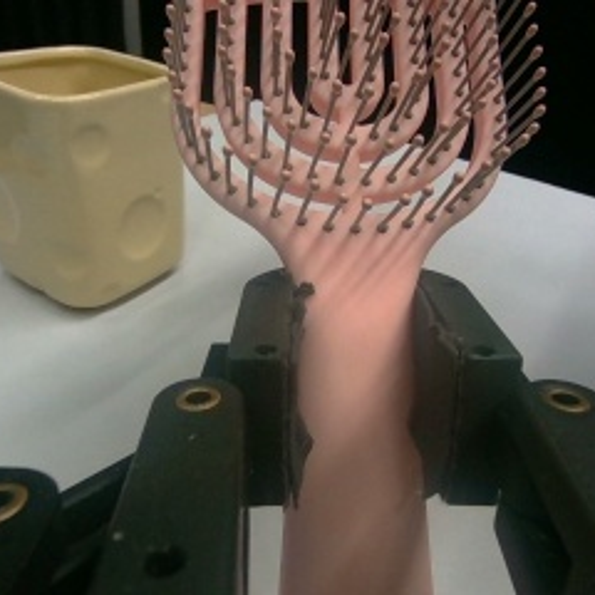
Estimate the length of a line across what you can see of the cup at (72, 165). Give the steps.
Real size ≈ 13.6 cm
Edges: (54, 48), (95, 305)
Size in the image = √((95 − 54)² + (305 − 48)²) = 260 px
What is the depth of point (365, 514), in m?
0.09
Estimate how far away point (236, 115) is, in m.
0.10
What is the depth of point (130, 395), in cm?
23.6
